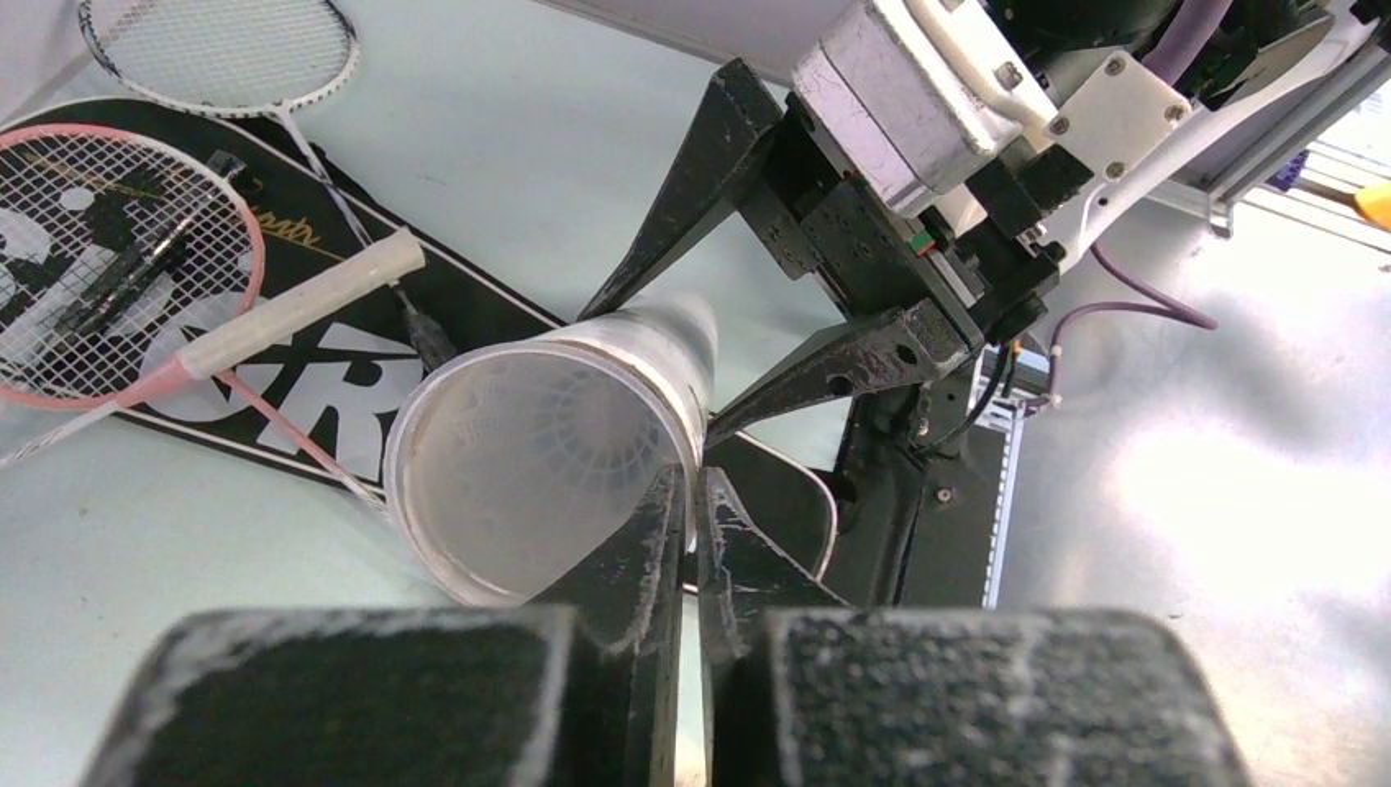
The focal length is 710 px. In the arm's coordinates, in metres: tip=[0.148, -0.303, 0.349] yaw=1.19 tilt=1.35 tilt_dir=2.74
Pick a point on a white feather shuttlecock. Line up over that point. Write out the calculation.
White feather shuttlecock: pixel (566, 409)
Going straight down, the gripper lands at: (631, 659)
Gap right in the image ≈ -0.029 m
Gap up in the image ≈ 0.026 m
Image right, in the arm's axes = (cos(yaw), sin(yaw)) = (cos(1.19), sin(1.19)) = (0.372, 0.928)
Image up, in the arm's axes = (-sin(yaw), cos(yaw)) = (-0.928, 0.372)
Move = gap right * image right + gap up * image up = -0.029 * (0.372, 0.928) + 0.026 * (-0.928, 0.372) = (-0.035, -0.017) m
Goal = tip + move = (0.148, -0.303) + (-0.035, -0.017) = (0.113, -0.320) m
Length of the move = sqrt((-0.035)^2 + (-0.017)^2) = 0.039 m
Already lined up (within 0.02 m)? 0.039 >= 0.02, so no
